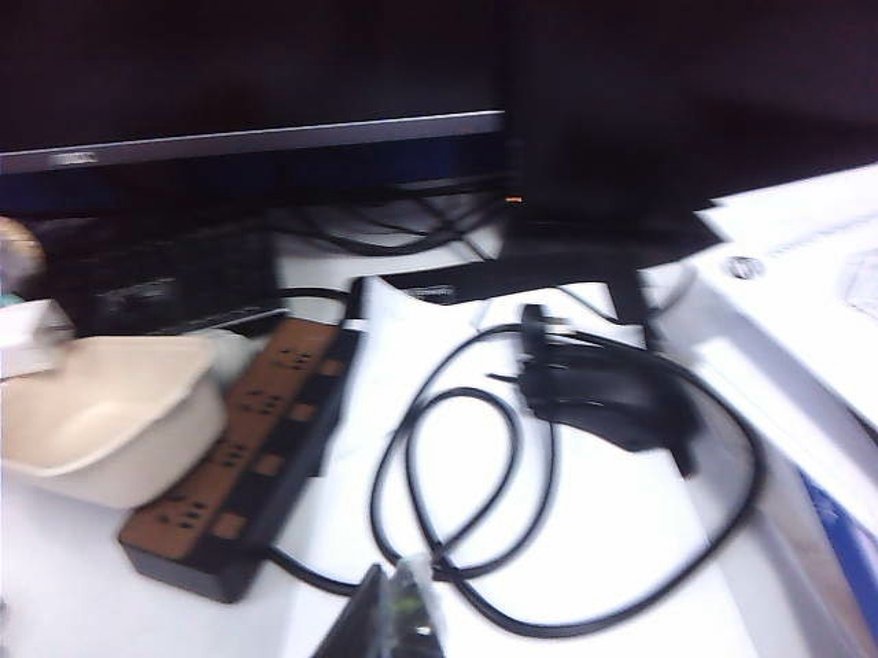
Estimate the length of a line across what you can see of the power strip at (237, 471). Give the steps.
Real size ≈ 19.5 cm
Edges: (169, 583), (328, 325)
Size in pixels = √((328 − 169)² + (583 − 325)²) = 303 px
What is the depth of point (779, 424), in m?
0.328
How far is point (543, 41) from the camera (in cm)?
44.4
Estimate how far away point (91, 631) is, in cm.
34.0
